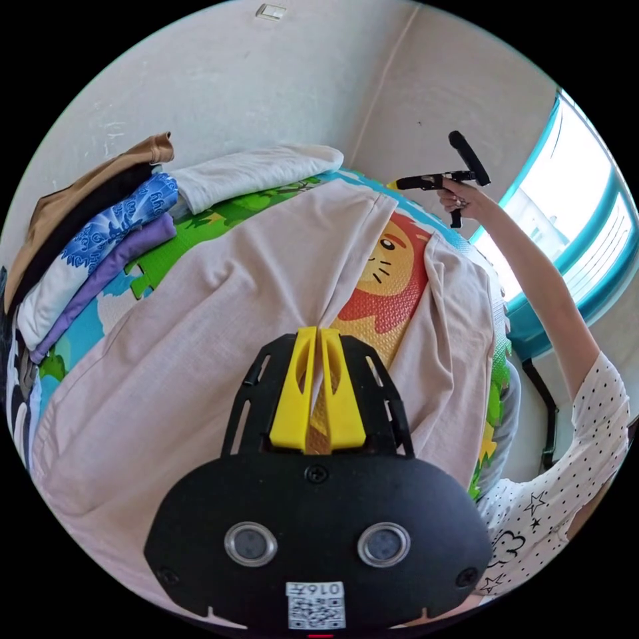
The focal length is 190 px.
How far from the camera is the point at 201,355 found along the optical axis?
18.0 centimetres

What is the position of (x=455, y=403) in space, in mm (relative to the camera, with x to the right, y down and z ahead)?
(190, 109, 211)

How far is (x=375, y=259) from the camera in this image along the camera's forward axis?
12.16 inches

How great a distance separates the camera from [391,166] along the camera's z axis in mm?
1051

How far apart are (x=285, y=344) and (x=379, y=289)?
21.5 centimetres

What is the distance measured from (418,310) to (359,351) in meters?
0.217

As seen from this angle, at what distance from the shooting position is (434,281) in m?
0.300

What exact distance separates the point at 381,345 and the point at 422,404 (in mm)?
92

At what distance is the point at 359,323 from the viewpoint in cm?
24.1

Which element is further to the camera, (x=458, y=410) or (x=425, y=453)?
(x=458, y=410)

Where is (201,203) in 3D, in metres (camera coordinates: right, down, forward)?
(-0.230, -0.235, 0.274)

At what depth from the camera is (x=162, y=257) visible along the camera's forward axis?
236 millimetres

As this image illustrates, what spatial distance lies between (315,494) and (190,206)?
1.431 feet

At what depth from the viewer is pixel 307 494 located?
0.040 m

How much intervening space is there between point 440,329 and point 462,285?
0.166m

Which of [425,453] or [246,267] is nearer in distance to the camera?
[425,453]

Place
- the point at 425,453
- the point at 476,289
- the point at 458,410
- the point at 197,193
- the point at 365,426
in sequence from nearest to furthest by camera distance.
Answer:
the point at 365,426 → the point at 425,453 → the point at 458,410 → the point at 197,193 → the point at 476,289

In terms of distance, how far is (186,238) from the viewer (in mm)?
264

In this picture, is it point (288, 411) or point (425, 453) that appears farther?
point (425, 453)

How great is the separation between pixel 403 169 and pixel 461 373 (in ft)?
4.955

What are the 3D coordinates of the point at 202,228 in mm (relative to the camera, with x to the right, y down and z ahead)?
(-220, -179, 281)

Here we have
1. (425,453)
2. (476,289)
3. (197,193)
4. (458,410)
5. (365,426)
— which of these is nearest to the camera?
(365,426)

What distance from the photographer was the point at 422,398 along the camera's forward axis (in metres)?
0.204
